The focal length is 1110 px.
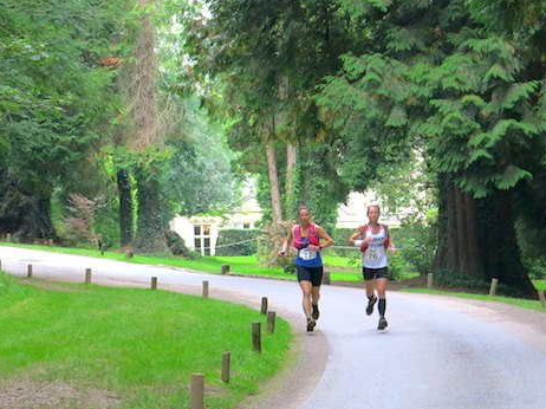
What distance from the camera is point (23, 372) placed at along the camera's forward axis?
44.2ft

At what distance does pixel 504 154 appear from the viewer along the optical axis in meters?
27.2

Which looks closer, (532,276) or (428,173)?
(428,173)

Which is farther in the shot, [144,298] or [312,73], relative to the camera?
[312,73]

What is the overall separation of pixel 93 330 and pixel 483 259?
17.1 m

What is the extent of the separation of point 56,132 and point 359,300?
30.0 m

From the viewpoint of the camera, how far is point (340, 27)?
30305 millimetres

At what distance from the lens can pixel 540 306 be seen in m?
24.7

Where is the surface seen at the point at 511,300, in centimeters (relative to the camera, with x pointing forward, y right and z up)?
(2689, 577, -233)

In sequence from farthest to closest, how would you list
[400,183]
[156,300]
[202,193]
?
[202,193] > [400,183] > [156,300]

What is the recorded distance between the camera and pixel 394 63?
26.7m

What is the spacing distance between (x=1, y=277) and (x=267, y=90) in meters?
9.65

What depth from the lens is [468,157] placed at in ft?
86.7

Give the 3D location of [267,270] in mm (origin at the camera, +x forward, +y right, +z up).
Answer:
(45940, -219, -2710)

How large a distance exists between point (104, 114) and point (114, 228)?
2795cm

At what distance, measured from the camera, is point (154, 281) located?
26.7 meters

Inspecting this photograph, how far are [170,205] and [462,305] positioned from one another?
45723 mm

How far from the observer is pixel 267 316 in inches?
748

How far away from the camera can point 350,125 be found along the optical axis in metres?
27.1

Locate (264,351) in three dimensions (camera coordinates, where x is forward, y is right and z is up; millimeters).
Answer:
(16814, -133, -2222)

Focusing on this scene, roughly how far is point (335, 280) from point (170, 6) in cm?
1701

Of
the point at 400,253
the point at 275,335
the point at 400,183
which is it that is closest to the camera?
the point at 275,335

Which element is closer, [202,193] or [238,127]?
[238,127]
